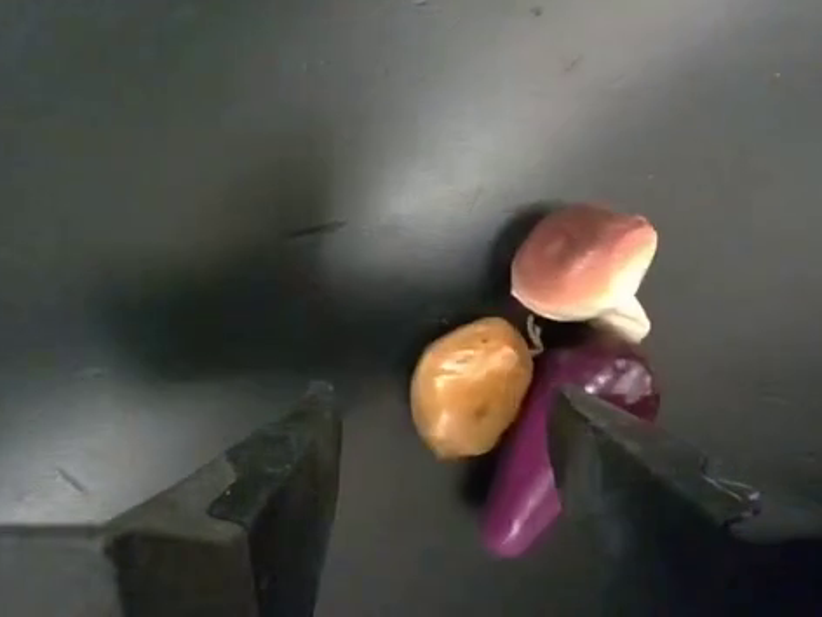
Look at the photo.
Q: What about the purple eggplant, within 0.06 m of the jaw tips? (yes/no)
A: Yes
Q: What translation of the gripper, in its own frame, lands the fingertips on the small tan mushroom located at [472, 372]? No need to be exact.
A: The three-part move needed to put the fingertips on the small tan mushroom located at [472, 372] is 0.01 m to the right, 0.00 m up and 0.01 m forward.
